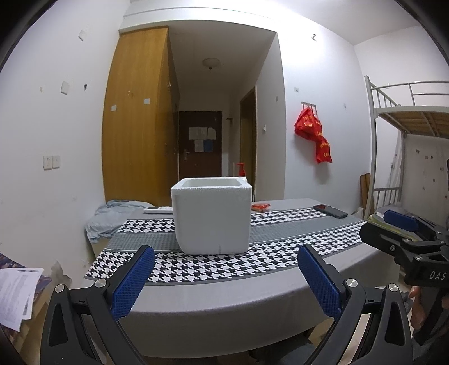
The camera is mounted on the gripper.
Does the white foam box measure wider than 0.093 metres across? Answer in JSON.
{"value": true}
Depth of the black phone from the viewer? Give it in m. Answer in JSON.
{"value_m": 0.677}
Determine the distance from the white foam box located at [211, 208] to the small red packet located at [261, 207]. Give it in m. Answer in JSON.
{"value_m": 0.385}
